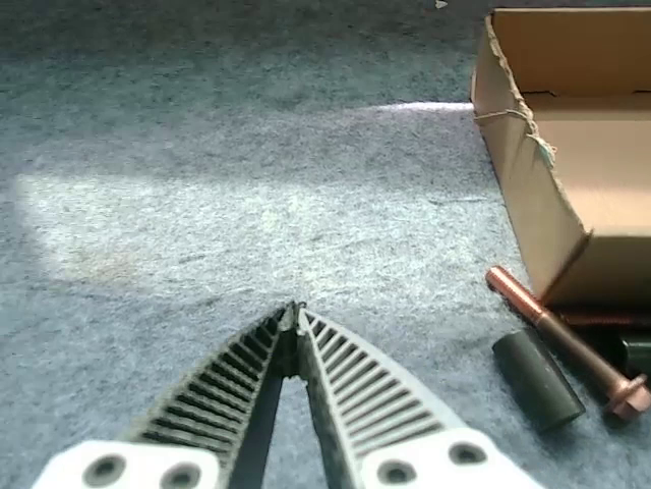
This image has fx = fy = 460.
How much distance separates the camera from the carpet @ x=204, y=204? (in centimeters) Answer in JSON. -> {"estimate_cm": 24.2}
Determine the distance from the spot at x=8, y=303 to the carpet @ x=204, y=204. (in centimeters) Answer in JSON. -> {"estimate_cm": 9.9}
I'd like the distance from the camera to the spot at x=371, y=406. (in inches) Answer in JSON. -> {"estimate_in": 3.5}
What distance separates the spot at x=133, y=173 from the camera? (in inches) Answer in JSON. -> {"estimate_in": 10.1}
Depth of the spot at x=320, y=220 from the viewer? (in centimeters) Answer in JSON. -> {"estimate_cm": 23.3}
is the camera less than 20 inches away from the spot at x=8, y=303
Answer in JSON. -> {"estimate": true}
